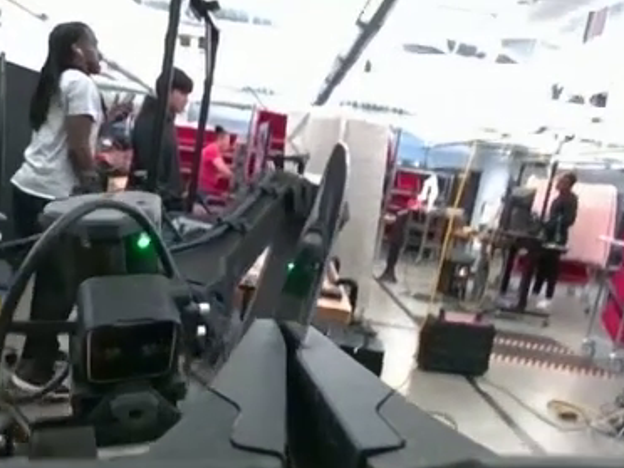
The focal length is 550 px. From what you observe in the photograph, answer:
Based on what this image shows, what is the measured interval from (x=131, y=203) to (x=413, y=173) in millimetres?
4985

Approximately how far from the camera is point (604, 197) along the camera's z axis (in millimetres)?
5003

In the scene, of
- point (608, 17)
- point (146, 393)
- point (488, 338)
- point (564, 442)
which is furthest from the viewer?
point (608, 17)

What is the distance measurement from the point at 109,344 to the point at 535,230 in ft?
17.541

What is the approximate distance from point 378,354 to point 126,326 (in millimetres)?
2170

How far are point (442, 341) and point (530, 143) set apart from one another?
2.287 metres

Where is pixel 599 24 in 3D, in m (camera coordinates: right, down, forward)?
(2.314, -1.705, 4.916)

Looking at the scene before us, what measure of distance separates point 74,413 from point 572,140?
17.974ft

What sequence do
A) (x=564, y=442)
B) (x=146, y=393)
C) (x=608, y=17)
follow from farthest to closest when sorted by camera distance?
(x=608, y=17) > (x=564, y=442) > (x=146, y=393)

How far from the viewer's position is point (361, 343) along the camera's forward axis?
7.821 ft

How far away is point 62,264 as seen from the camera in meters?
0.294

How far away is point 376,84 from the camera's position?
5121mm

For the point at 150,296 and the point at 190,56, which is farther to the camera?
the point at 190,56

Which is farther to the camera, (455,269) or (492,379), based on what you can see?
(455,269)

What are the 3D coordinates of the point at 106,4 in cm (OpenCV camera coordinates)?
(-172.5, -193.4, 443.1)

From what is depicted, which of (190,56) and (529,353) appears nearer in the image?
(190,56)

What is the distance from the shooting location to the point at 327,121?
3.602 meters

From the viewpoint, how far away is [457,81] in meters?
5.138

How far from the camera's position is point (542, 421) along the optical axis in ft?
10.940

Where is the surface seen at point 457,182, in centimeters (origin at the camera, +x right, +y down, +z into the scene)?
(128.2, -46.3, 520.1)

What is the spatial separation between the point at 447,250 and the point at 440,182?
2.071 feet

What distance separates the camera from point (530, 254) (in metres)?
5.193

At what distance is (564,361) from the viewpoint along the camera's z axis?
457.2 cm
